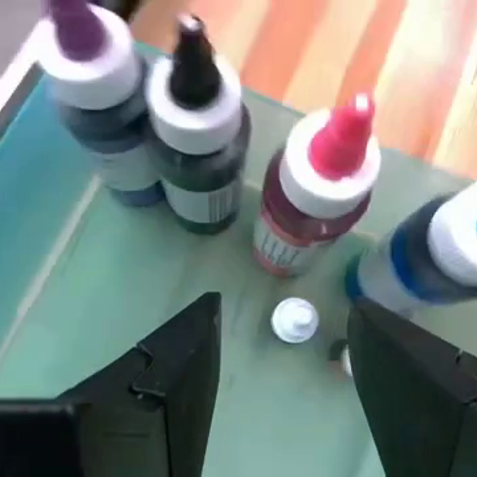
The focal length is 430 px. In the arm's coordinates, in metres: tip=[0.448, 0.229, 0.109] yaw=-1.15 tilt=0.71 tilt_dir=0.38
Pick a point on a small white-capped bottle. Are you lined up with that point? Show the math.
Small white-capped bottle: pixel (293, 319)
Spot straight below the gripper: (268, 355)
Offset right in the picture: about 0.006 m
Offset up in the picture: about 0.009 m
Picture right, in the arm's axes = (cos(yaw), sin(yaw)) = (cos(-1.15), sin(-1.15)) = (0.408, -0.913)
Picture up, in the arm's axes = (-sin(yaw), cos(yaw)) = (0.913, 0.408)
Move = offset right * picture right + offset up * picture up = 0.006 * (0.408, -0.913) + 0.009 * (0.913, 0.408) = (0.011, -0.002) m
Goal = tip + move = (0.448, 0.229) + (0.011, -0.002) = (0.459, 0.227) m
Distance to move = sqrt(0.011^2 + (-0.002)^2) = 0.011 m
Lined up (within 0.02 m)? 0.011 < 0.02, so yes
